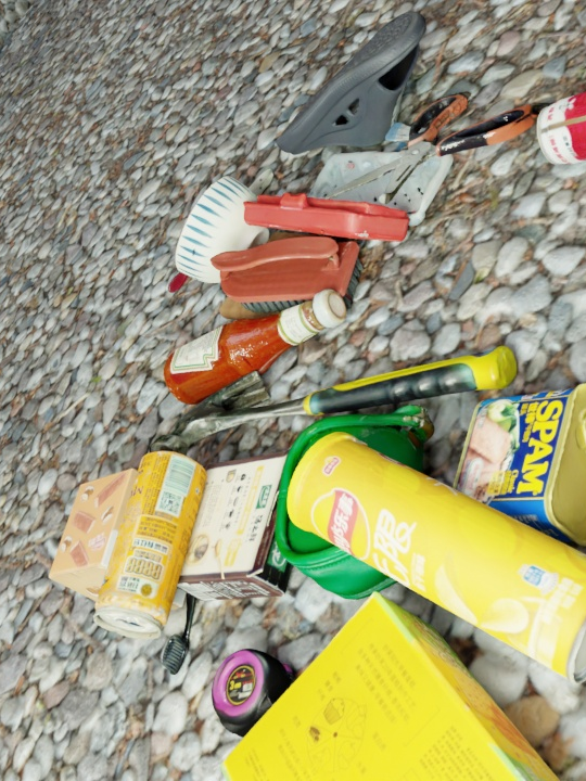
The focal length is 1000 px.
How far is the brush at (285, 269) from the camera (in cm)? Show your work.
Edge pixels: (212, 262), (359, 251)
Real span across the line of sight ≈ 14.1 cm
Apparent span = sqrt((359 - 212)^2 + (262 - 251)^2) = 147 px
Distance = focal length * real span / apparent span = 1000 * 14.1 / 147 = 95.9 cm
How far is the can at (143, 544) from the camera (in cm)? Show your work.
Edge pixels: (177, 452), (124, 636)
Real span across the line of sight ≈ 15.6 cm
Apparent span = sqrt((177 - 124)^2 + (636 - 452)^2) = 191 px
Distance = focal length * real span / apparent span = 1000 * 15.6 / 191 = 81.7 cm
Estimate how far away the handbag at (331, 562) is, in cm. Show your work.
Edge pixels: (353, 414), (353, 599)
Real span across the line of sight ≈ 13.8 cm
Apparent span = 599 - 414 = 185 px
Distance = focal length * real span / apparent span = 1000 * 13.8 / 185 = 74.6 cm
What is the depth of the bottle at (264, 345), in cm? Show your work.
Edge pixels: (166, 385), (344, 300)
Real span across the line of sight ≈ 18.8 cm
Apparent span = sqrt((344 - 166)^2 + (385 - 300)^2) = 197 px
Distance = focal length * real span / apparent span = 1000 * 18.8 / 197 = 95.4 cm
